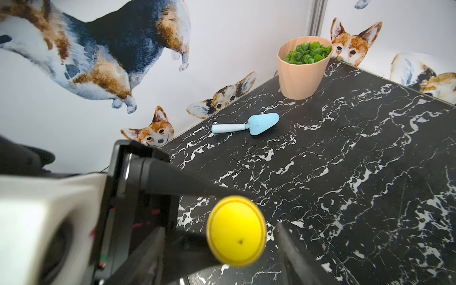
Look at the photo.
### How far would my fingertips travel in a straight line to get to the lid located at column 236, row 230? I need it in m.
0.014 metres in a straight line.

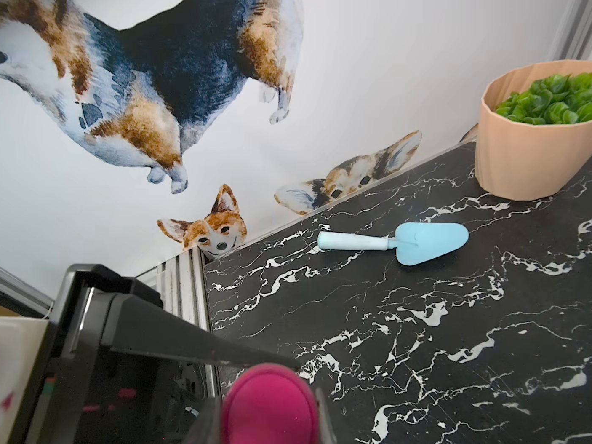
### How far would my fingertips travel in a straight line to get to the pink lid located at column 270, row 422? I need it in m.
0.004 metres in a straight line.

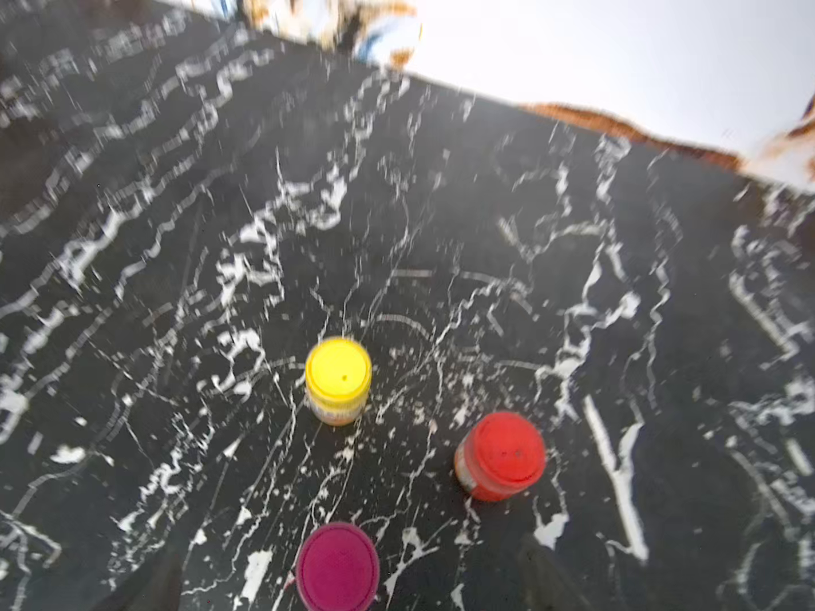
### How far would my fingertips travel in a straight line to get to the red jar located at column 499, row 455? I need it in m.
0.102 metres in a straight line.

